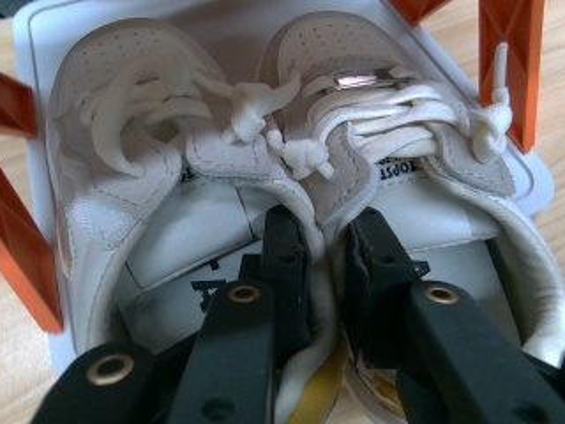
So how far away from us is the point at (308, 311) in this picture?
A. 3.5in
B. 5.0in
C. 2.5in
A. 3.5in
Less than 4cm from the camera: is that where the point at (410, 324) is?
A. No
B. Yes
A. No
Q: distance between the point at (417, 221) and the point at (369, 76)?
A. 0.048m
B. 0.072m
A. 0.048m
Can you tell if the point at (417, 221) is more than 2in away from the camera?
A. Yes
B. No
A. Yes
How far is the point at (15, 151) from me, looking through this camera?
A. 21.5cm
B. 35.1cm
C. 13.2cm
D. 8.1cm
A. 21.5cm
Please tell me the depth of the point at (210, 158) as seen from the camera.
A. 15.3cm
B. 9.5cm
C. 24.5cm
B. 9.5cm
